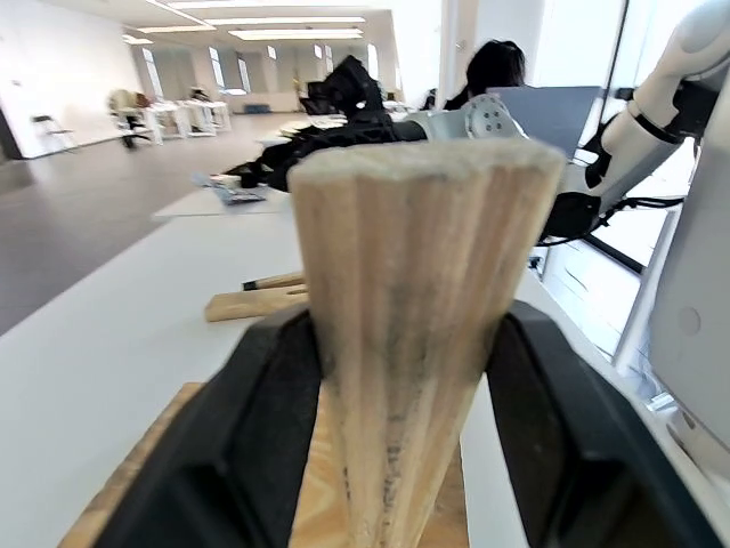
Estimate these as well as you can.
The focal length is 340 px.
depth reading for the point at column 696, row 466 - 278 mm.
the point at column 617, row 120 or the point at column 492, row 178 in front - The point at column 492, row 178.
viewer distance to the point at column 376, row 375 - 82 mm.
farther from viewpoint the point at column 392, row 472 vs the point at column 710, row 30 - The point at column 710, row 30.
depth at the point at column 384, row 383 - 82 mm.
direct distance the point at column 710, row 30–the point at column 492, row 178 - 363 mm.
